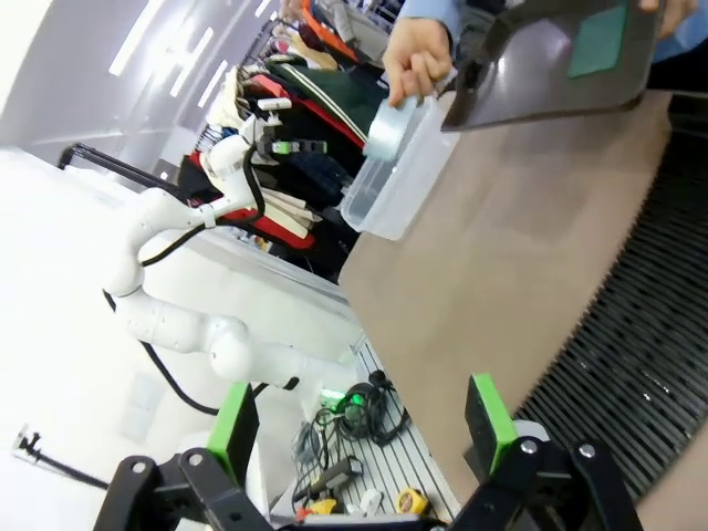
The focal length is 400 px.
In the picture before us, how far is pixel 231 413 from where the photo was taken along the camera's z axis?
119 millimetres

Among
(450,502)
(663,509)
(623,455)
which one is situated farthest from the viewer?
(450,502)

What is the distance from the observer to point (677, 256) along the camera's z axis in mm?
294

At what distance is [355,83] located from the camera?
1832 millimetres

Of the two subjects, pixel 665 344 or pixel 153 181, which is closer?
pixel 665 344

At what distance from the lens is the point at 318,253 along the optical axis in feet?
8.25

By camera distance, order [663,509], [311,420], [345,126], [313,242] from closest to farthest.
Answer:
[663,509], [311,420], [345,126], [313,242]

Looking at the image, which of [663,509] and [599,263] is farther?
[599,263]

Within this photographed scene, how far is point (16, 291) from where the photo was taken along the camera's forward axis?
5.443 ft

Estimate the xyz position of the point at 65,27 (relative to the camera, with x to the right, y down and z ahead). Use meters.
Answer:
(-1.701, -1.455, 1.568)

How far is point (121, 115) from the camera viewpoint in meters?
3.28

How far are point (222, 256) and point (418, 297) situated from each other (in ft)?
5.14

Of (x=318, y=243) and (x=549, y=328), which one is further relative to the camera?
(x=318, y=243)

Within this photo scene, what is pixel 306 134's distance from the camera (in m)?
1.87

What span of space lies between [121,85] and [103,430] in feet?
9.43

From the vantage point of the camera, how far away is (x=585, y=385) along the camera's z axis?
13.31 inches

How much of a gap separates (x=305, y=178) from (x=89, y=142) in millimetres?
2307

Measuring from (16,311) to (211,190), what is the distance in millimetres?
1383

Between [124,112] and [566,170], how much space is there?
4102 mm

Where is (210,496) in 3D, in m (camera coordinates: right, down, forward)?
(-0.034, 0.052, 0.079)

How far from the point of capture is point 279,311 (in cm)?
209.8

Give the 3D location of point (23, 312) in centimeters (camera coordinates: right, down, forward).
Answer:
(-187.6, 21.7, 170.6)

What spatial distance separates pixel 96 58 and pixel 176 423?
260.7 centimetres
